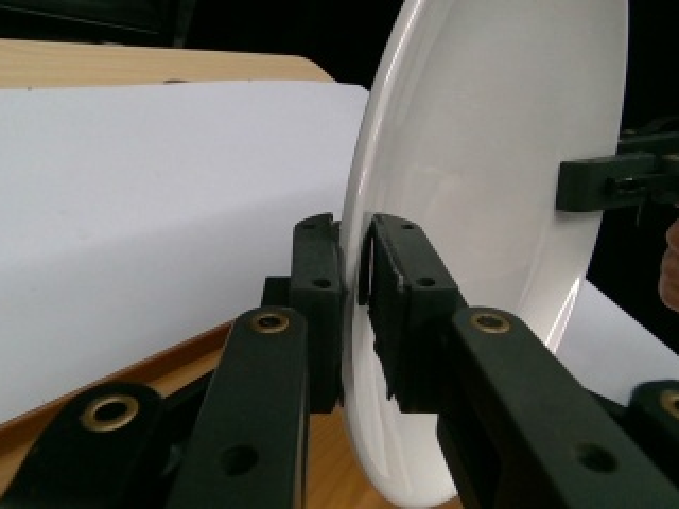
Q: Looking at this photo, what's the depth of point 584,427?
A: Around 2.1 inches.
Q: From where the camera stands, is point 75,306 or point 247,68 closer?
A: Point 75,306.
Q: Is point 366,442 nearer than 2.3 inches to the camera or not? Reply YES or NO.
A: NO.
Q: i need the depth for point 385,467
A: Around 5.0 inches.
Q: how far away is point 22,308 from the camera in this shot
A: Around 8.3 inches.
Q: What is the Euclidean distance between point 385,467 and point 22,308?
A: Around 7.3 inches.
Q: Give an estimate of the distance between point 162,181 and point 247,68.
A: Around 9.9 inches.
